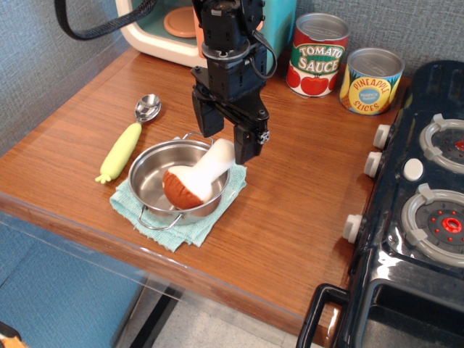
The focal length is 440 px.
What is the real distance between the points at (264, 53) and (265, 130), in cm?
6.6
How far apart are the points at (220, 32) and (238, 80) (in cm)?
4.6
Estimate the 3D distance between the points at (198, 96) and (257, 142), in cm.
7.1
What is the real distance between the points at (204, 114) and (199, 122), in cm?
1.4
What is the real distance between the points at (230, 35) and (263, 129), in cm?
8.3
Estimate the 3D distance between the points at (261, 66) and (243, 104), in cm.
3.7
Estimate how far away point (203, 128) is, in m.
0.443
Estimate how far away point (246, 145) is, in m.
0.390
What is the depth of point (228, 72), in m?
0.362
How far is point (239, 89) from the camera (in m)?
0.382
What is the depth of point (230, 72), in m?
0.363
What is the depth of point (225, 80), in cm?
36.7
